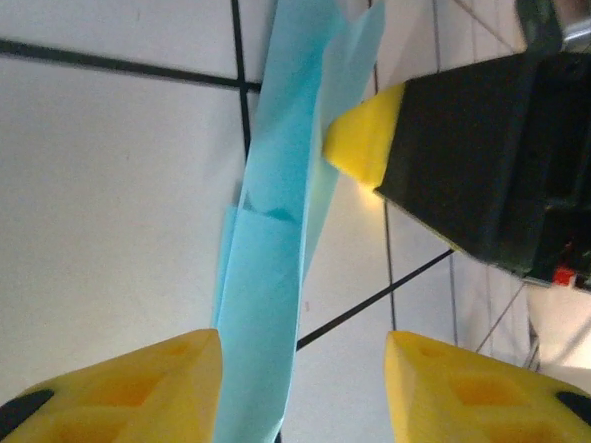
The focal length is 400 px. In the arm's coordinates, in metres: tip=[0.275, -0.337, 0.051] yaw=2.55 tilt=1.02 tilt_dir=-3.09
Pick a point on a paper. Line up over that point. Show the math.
Paper: pixel (278, 213)
Going straight down, the gripper lands at: (191, 324)
Error right in the image ≈ 0.035 m
Error up in the image ≈ 0.036 m
Image right, in the arm's axes = (cos(yaw), sin(yaw)) = (cos(2.55), sin(2.55)) = (-0.830, 0.558)
Image up, in the arm's axes = (-sin(yaw), cos(yaw)) = (-0.558, -0.830)
Move = error right × image right + error up × image up = 0.035 × (-0.830, 0.558) + 0.036 × (-0.558, -0.830) = (-0.049, -0.010) m
Target = tip + move = (0.275, -0.337) + (-0.049, -0.010) = (0.226, -0.347) m
Length of the move = √((-0.049)² + (-0.010)²) = 0.050 m
Lined up before the move (within 0.02 m)? 0.050 ≥ 0.02, so no
